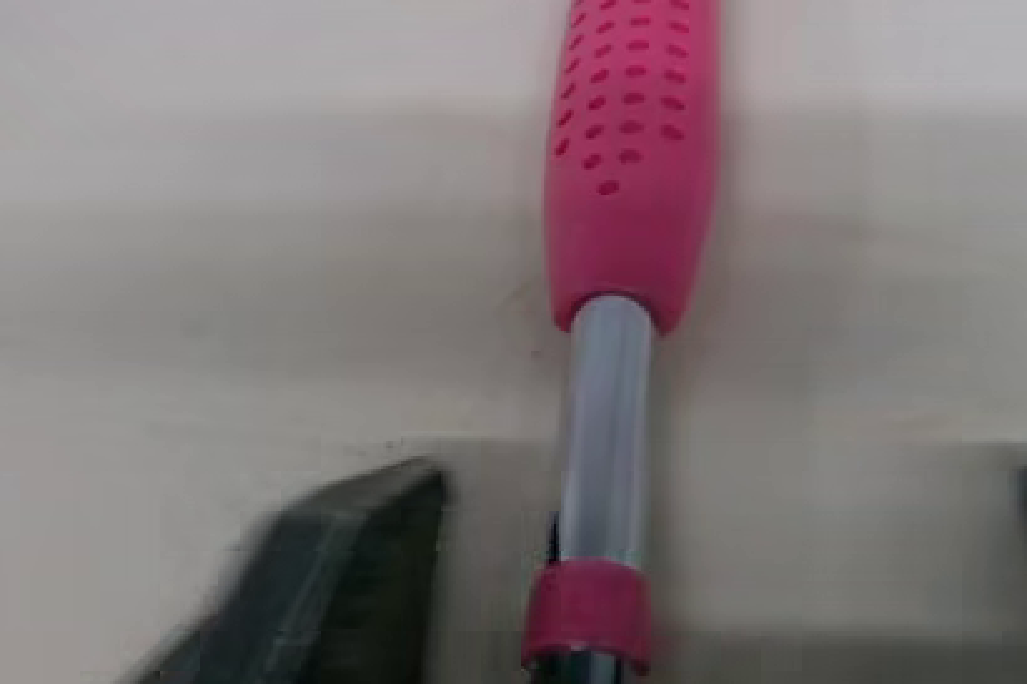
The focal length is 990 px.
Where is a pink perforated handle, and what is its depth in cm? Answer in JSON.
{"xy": [632, 144], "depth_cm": 11.4}
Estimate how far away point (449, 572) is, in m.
0.105
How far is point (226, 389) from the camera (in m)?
0.121
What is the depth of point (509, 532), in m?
0.108
